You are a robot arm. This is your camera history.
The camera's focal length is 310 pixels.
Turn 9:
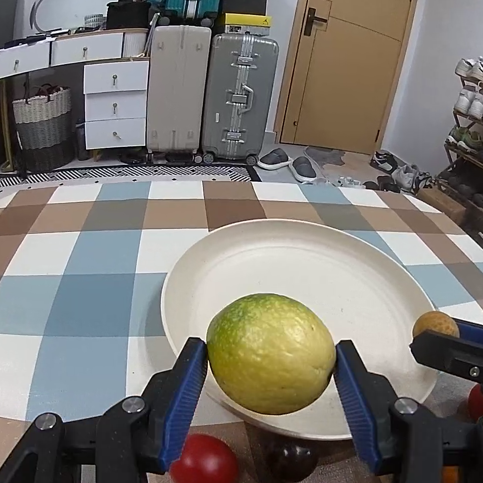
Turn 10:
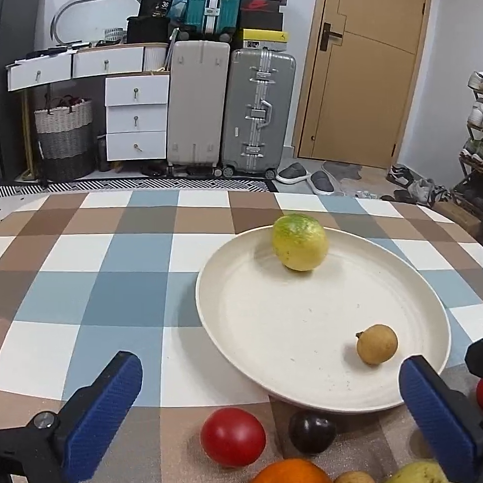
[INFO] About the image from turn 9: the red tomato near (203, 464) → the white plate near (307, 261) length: 19.5 cm
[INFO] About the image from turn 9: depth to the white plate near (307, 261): 27.2 cm
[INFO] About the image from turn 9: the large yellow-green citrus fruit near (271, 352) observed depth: 9.8 cm
